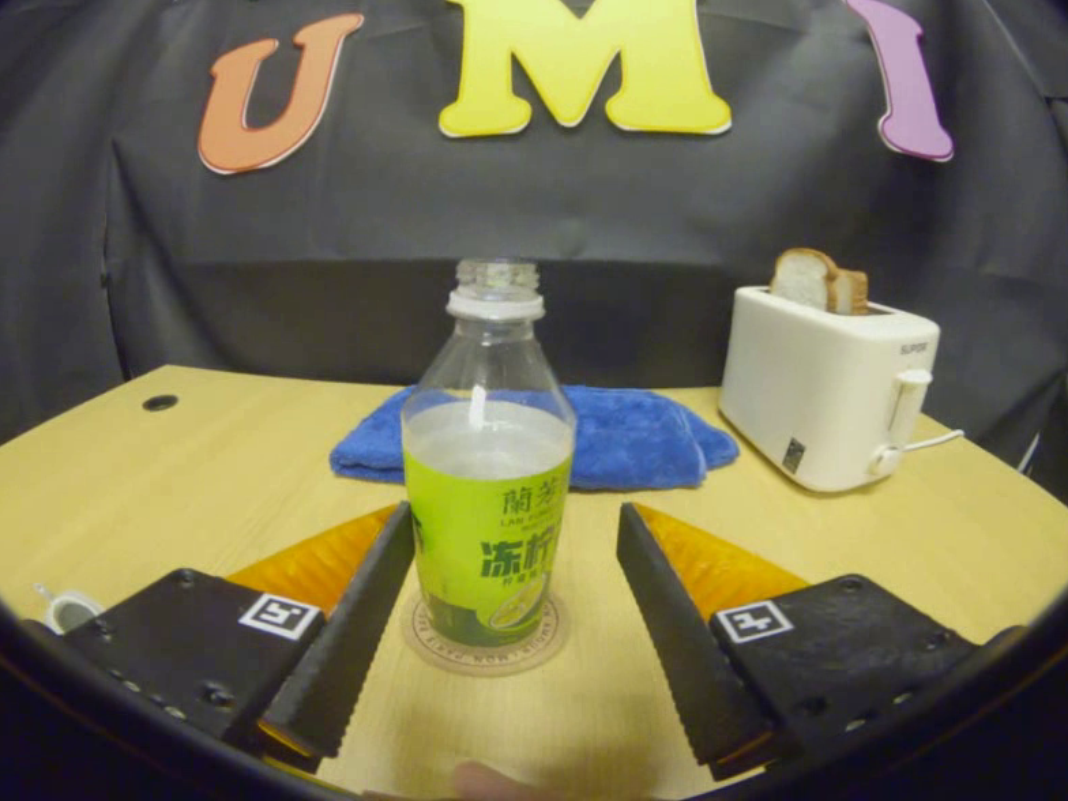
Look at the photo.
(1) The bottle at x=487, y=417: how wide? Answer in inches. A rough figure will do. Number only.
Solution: 2
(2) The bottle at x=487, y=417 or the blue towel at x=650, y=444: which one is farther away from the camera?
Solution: blue towel
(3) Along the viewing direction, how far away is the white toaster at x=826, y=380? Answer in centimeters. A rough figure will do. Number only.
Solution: 31
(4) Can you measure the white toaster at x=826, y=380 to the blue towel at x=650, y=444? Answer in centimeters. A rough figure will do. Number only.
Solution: 17
